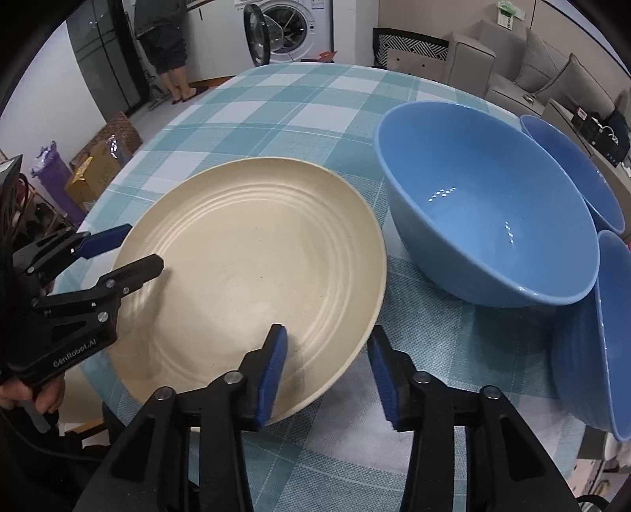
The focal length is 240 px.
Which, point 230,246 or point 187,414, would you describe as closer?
point 187,414

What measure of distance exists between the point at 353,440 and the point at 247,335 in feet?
0.31

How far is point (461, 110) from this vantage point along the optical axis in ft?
0.46

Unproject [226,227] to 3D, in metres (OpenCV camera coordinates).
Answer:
(-0.079, -0.036, 0.176)

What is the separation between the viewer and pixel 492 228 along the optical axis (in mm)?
167

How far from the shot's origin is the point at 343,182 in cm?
15.7

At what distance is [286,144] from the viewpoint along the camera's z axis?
0.25 meters

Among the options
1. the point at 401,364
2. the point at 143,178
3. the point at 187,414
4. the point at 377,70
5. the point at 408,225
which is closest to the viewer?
the point at 187,414

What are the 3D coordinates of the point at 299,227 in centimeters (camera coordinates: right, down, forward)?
(-1.9, -3.3, 16.9)

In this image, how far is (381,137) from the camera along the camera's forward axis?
120 mm

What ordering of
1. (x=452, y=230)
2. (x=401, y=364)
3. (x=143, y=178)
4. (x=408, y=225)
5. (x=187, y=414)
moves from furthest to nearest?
(x=143, y=178) > (x=452, y=230) > (x=408, y=225) > (x=401, y=364) > (x=187, y=414)

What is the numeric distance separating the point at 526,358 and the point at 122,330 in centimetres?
31.3

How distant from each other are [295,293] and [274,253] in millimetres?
34

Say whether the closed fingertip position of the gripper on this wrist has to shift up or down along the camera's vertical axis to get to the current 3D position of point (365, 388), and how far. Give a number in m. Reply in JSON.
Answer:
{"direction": "down", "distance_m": 0.037}

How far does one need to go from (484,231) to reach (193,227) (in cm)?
24.5

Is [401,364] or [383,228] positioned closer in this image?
[401,364]

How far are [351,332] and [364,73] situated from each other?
0.50 m

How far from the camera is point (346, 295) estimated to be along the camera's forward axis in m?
0.14

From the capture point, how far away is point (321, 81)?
1.122 ft

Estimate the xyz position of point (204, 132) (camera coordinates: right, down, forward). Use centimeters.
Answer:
(-18.1, -20.9, 28.0)

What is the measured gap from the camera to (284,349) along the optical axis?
0.11 m

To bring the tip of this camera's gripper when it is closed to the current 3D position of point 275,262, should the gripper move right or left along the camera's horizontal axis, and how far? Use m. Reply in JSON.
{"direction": "left", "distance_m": 0.036}

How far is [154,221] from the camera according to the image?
0.17 meters

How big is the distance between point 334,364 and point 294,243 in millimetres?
88

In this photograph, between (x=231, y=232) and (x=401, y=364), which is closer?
(x=401, y=364)

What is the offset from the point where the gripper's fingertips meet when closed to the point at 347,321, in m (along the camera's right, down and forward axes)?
(0.010, -0.011, -0.004)

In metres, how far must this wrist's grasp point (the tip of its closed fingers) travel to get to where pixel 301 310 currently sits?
0.03
